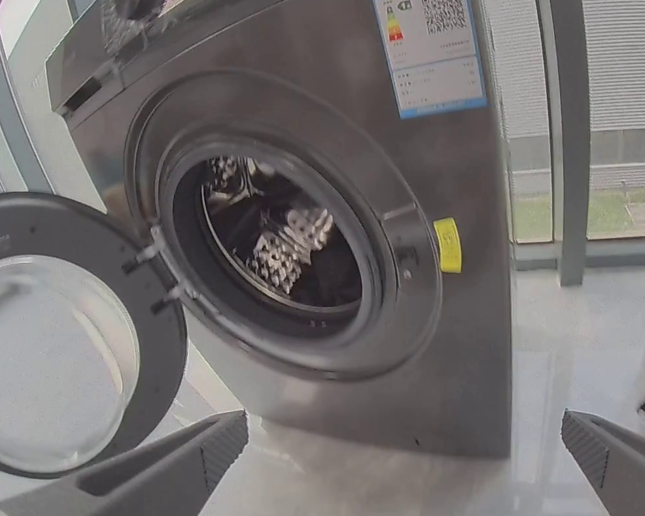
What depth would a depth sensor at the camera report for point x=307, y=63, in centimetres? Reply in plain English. 25.4 centimeters, roughly.
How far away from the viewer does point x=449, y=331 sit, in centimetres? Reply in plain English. 35.9 centimeters.
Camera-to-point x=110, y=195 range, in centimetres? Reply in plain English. 50.7 centimeters or so.
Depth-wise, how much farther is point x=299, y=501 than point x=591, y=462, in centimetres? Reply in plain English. Something like 52.8 centimeters.
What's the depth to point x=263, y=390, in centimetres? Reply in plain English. Maybe 66.7 centimeters.
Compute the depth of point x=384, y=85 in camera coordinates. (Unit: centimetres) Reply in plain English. 23.8 centimeters from the camera.
